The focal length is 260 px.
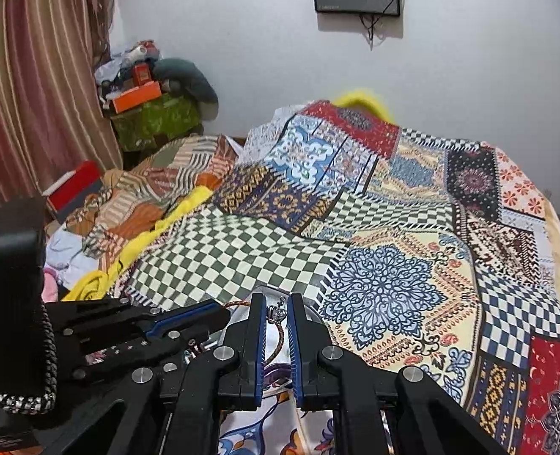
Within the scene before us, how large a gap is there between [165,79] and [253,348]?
1578 millimetres

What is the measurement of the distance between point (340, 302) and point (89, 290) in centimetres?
54.4

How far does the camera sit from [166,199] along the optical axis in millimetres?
833

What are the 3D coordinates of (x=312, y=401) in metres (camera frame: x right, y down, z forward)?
(0.010, 0.049, 0.062)

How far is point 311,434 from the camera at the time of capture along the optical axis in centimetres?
14.4

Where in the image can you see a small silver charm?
[278, 315]

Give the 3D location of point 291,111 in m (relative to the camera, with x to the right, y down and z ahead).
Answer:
(0.029, -0.287, 0.606)

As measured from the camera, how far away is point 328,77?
3.837 ft

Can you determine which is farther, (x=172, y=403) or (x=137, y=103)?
(x=137, y=103)

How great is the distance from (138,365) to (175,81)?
1569 millimetres

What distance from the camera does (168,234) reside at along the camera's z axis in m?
0.422

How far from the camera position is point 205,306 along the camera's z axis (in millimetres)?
174

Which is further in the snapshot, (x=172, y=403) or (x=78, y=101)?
(x=78, y=101)

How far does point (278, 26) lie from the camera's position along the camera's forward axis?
1066 mm

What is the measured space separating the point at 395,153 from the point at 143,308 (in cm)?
61.3

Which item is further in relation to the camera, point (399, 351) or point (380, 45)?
point (380, 45)

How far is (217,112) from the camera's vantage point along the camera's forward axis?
1.579 meters

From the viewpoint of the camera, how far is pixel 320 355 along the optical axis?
7.5 cm
